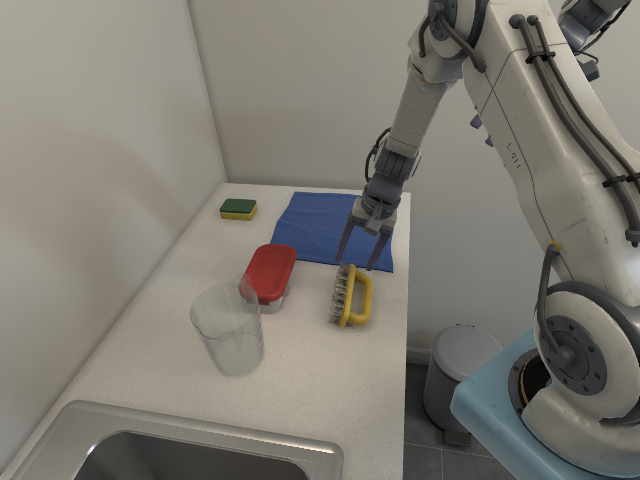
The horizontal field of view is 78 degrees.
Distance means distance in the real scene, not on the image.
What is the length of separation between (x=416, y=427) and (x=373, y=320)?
962mm

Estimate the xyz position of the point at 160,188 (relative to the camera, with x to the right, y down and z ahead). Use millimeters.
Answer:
(-399, -129, 997)

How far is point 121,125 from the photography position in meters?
0.842

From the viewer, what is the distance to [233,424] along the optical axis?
673mm

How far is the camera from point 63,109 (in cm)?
69.5

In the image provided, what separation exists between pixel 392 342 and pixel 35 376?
639 millimetres

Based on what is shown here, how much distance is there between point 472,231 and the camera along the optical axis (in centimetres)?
132.1

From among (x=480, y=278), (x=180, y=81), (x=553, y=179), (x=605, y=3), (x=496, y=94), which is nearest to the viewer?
(x=553, y=179)

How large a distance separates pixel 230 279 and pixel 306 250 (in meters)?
0.203

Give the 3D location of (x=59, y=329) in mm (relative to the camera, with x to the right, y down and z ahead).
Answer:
(-473, 162, 722)

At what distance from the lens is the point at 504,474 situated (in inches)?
55.70

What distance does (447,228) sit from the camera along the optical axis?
1332mm

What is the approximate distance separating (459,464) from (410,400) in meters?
0.286

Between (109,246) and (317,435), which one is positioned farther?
(109,246)

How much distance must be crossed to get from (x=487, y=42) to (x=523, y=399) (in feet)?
1.102

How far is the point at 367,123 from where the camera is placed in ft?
3.812

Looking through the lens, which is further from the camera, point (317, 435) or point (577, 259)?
point (317, 435)

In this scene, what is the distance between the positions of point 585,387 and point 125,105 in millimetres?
915

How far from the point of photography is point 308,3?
1.000 meters

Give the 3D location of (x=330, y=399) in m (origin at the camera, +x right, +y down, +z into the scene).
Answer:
(0.018, 0.280, 0.699)

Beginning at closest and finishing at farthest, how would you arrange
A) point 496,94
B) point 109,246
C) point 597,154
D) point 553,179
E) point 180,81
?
point 597,154
point 553,179
point 496,94
point 109,246
point 180,81

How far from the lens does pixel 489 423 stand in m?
0.375
